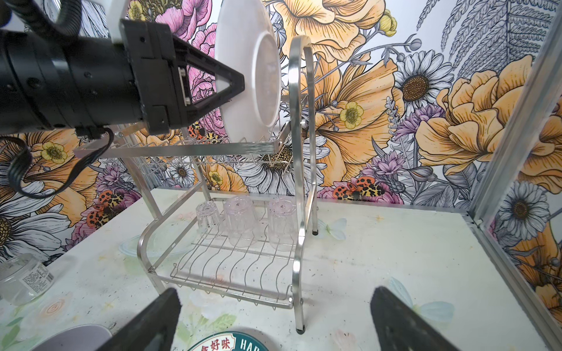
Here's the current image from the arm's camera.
Among the label at x=229, y=340 and the dish rack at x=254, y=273, the end effector's fingertips are closer to the label.
